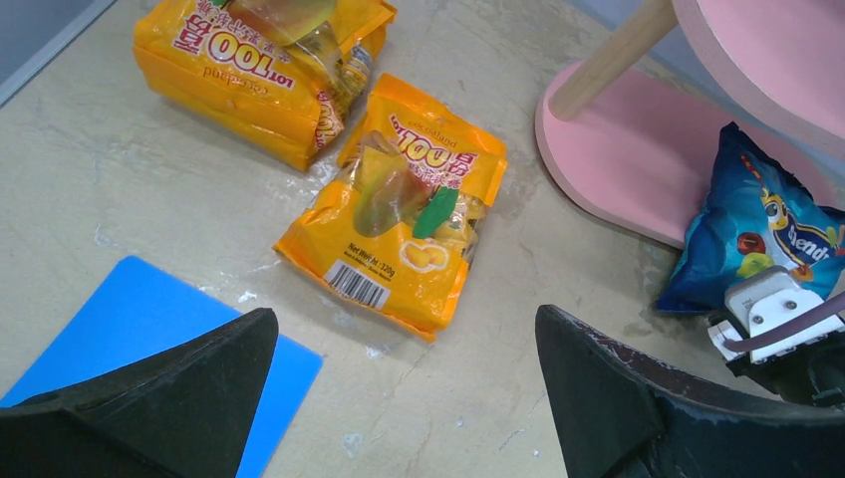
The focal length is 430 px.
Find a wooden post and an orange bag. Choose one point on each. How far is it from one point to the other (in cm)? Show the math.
Wooden post: pixel (653, 20), depth ≈ 29.6 cm
Orange bag: pixel (383, 239), depth ≈ 29.3 cm
Offset in the image plane ≈ 24.2 cm
Depth offset = 29.6 - 29.3 = 0.3 cm
Straight-line distance = sqrt(offset in the image plane^2 + depth offset^2) = sqrt(24.2^2 + 0.3^2) = 24.2 cm
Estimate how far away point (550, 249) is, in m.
0.403
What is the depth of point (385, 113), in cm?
32.4
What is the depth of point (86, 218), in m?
0.302
